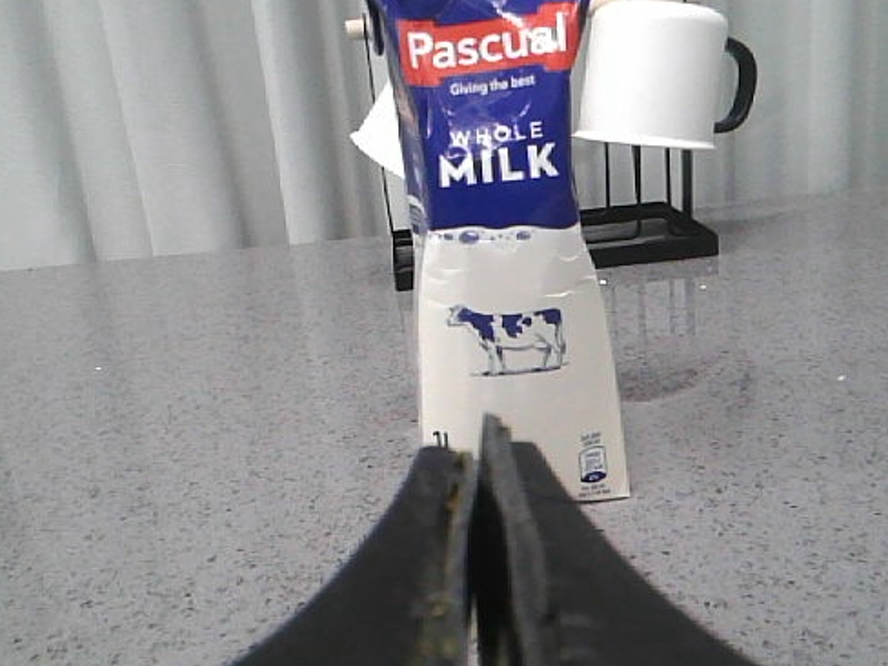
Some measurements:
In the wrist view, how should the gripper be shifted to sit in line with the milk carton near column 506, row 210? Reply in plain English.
The planar move that aligns the end effector with the milk carton near column 506, row 210 is 1.3 centimeters to the right and 0.0 centimeters up.
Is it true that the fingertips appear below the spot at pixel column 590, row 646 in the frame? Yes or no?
No.
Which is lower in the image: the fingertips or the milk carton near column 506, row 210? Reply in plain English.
The fingertips are lower in the image.
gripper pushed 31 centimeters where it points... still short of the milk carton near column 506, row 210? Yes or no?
no
